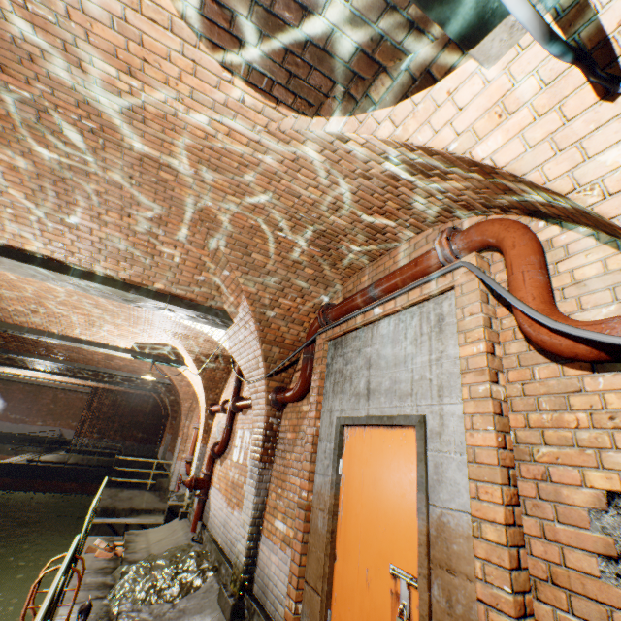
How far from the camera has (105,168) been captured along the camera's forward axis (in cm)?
299

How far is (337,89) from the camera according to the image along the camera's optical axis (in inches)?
74.7

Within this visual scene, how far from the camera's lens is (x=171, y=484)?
12.1 metres

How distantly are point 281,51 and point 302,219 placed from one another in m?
1.65

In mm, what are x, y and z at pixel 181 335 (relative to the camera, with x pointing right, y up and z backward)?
(-3243, -624, -7832)

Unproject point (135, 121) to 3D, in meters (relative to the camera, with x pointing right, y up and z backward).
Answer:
(-1.40, 1.51, -2.48)

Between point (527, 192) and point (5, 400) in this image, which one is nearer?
point (527, 192)

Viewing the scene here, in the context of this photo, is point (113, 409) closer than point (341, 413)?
No

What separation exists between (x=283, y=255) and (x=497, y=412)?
9.32 ft

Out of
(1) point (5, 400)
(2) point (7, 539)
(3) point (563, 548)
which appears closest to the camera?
(3) point (563, 548)

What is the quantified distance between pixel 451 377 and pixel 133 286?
4.39 m

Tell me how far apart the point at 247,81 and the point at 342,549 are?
3803 mm

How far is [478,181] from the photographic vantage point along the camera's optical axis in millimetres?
2000

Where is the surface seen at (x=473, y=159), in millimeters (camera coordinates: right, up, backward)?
(886, 822, -1692)

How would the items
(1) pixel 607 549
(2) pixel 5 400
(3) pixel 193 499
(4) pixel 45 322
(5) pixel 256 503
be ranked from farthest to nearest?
(2) pixel 5 400
(3) pixel 193 499
(4) pixel 45 322
(5) pixel 256 503
(1) pixel 607 549

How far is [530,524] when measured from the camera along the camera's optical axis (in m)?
1.70

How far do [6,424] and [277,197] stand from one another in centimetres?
3402

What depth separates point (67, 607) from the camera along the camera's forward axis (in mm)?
4527

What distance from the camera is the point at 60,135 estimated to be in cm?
270

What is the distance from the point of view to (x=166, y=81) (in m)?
2.10

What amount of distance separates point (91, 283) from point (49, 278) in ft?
2.07

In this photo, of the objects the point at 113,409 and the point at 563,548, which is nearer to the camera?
the point at 563,548

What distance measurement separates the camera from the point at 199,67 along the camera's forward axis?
1.96 m
